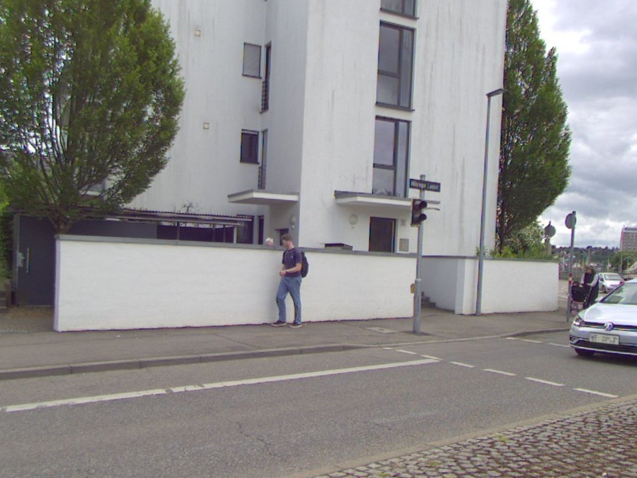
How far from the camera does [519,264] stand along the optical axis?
19.8 meters

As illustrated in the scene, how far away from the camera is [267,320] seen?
42.7 feet

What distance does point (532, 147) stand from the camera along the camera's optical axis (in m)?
22.5

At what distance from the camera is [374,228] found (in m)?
23.4

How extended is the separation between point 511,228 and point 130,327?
73.7 ft

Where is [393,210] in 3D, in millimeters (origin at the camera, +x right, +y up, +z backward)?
(2422, 879, -20486)

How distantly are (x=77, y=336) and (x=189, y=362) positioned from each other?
7.83 feet

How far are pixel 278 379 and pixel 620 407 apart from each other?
379 centimetres

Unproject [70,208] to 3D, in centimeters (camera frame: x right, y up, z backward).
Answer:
(-582, 70, -1414)

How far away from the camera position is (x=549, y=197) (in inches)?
949

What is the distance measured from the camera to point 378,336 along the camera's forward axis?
12.1 meters

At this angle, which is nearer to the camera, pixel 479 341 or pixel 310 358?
pixel 310 358

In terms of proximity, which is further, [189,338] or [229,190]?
[229,190]

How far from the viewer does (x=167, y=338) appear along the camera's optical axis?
9.95 meters

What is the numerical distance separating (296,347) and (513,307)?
1055 centimetres

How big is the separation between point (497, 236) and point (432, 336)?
12.7 m

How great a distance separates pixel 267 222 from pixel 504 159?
889 cm

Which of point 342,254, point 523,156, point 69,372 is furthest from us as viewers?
point 523,156

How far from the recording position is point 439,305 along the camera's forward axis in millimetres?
18160

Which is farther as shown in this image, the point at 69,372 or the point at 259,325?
the point at 259,325

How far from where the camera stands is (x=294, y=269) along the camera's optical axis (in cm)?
1324

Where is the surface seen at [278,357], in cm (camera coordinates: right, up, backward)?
(-62, -175, -934)

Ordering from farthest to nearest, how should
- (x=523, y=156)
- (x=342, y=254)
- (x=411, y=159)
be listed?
(x=523, y=156), (x=411, y=159), (x=342, y=254)
